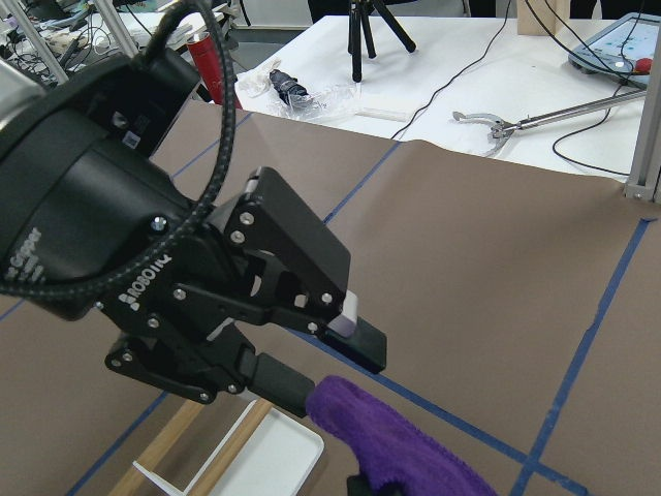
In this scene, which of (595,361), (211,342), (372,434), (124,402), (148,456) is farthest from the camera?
(124,402)

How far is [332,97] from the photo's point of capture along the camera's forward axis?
116.0 cm

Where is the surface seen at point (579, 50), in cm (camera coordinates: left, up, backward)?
(-53.9, 42.6, -103.4)

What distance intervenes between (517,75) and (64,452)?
110.1cm

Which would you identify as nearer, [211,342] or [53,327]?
[211,342]

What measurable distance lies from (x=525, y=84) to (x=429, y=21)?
19.30 inches

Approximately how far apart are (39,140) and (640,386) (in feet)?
1.722

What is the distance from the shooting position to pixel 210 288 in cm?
22.1

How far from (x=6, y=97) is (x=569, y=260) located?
57.7 centimetres

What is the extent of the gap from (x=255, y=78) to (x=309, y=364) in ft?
3.553

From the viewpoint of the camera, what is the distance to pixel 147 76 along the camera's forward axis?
0.697ft

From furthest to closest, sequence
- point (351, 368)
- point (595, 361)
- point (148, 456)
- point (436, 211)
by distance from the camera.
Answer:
1. point (436, 211)
2. point (351, 368)
3. point (595, 361)
4. point (148, 456)

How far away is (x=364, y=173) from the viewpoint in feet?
2.678

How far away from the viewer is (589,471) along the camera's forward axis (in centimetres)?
42.2

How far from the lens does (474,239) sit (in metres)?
0.647

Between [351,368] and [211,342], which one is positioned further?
[351,368]

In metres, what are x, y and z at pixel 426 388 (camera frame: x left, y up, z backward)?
(-0.102, -0.154, -0.519)

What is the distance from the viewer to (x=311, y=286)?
0.220 m

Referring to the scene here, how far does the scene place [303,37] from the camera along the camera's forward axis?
158.5 centimetres

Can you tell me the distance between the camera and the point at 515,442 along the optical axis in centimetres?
45.6

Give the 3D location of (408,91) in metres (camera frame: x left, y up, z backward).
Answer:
(-0.187, 0.378, -1.164)

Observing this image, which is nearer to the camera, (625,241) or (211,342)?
(211,342)

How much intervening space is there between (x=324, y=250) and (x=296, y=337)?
0.409m
